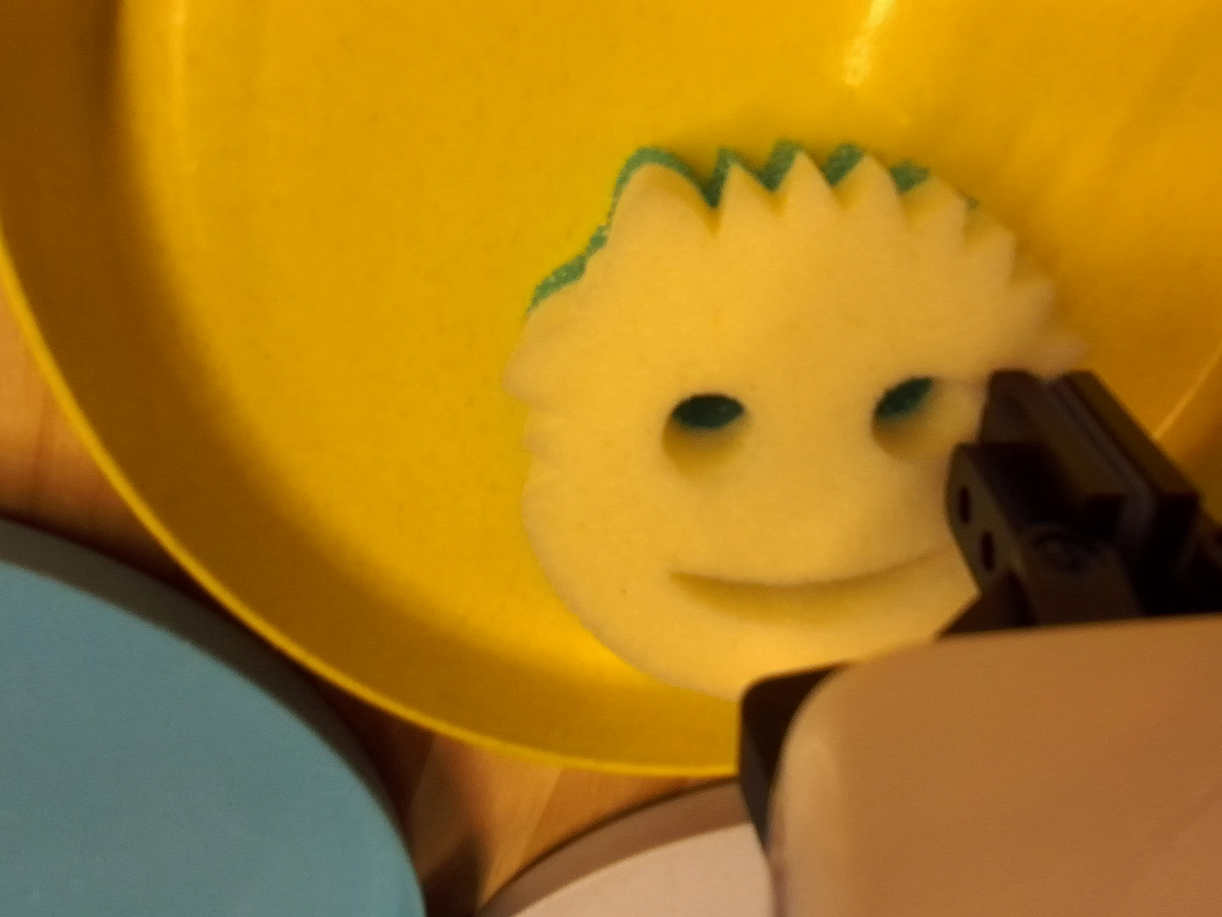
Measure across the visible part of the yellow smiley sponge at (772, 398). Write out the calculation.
Real span ≈ 10.1 cm
Endpoints: (652, 674), (877, 161)
Span in the image = √((877 − 652)² + (674 − 161)²) = 560 px
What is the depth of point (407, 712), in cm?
19.5
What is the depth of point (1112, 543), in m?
0.12
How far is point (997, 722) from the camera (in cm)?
7.1
